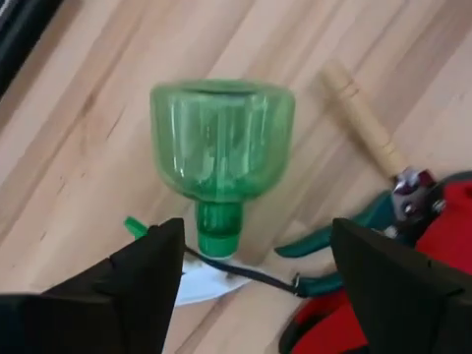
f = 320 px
Project the fingertip-to-wooden handle vector onto the approach axis: how long is it?
Answer:
~4.9 in
How far does the arm still need to advance before the fingertips are even with the green watering bottle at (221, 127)?
Answer:
~2.6 in
how far left right up down to get on the wooden handle
Answer:
3.1 in right, then 0.8 in up
Quick one: lateral offset from the jaws to the green watering bottle?
Answer:
0.6 in left
Up or down from the gripper's aim in the wrist cam: how far to the green watering bottle?
Answer:
1.0 in up
